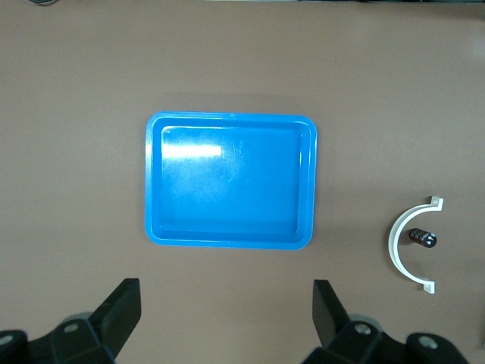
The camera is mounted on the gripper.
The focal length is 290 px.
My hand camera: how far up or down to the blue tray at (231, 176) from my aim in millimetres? up by 42 mm
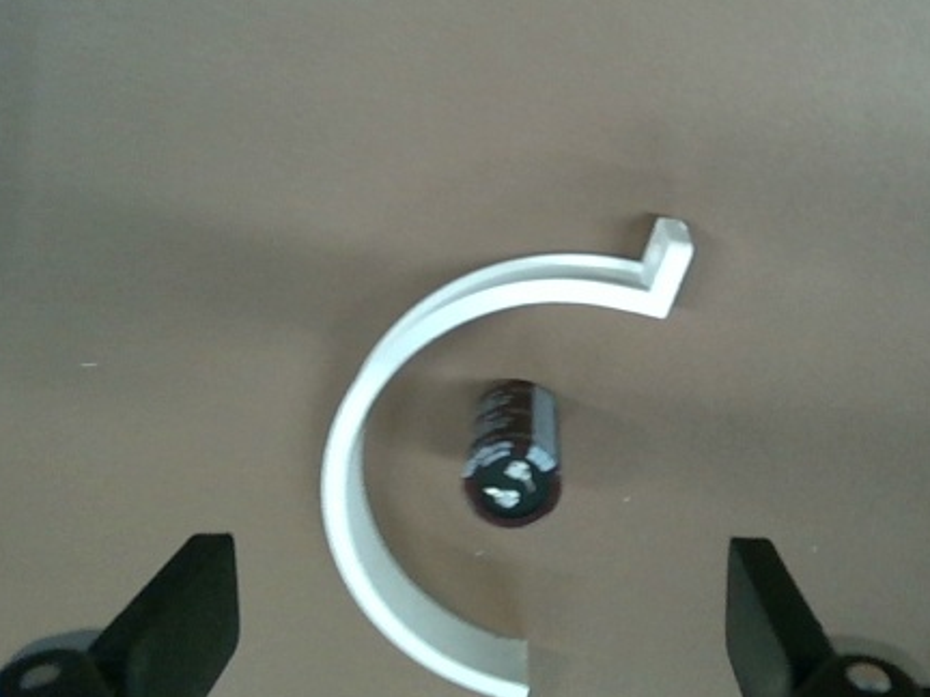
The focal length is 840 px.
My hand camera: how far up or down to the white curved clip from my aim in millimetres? down by 90 mm
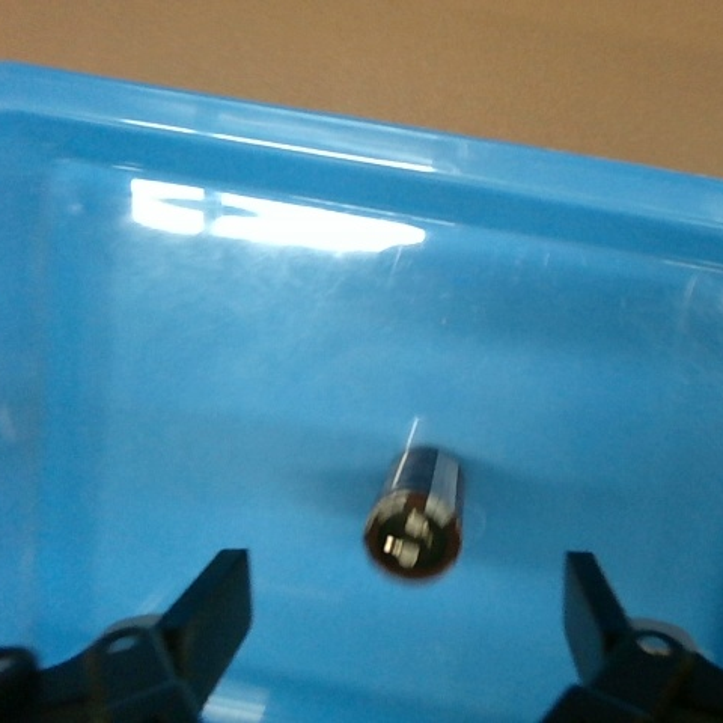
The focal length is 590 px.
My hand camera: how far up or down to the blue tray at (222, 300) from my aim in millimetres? up by 82 mm
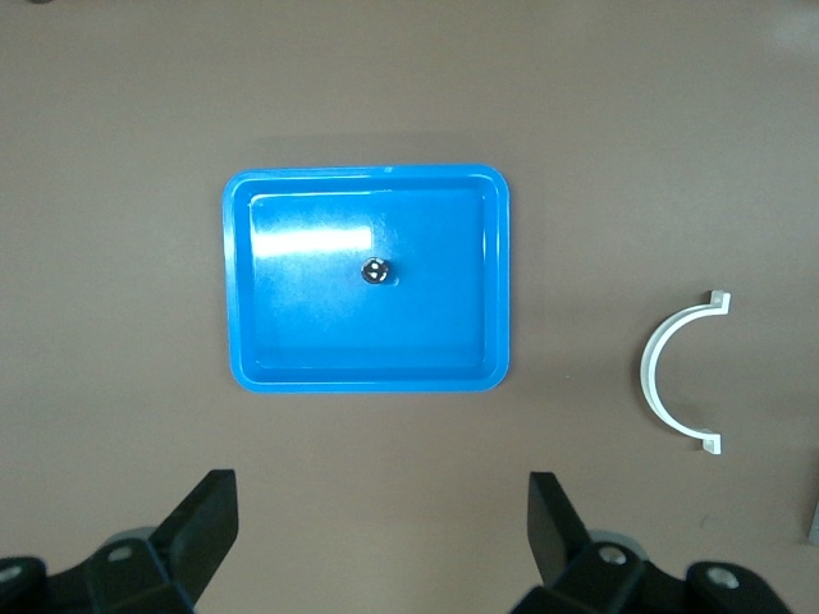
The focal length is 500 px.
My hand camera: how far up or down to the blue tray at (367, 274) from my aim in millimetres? up by 70 mm
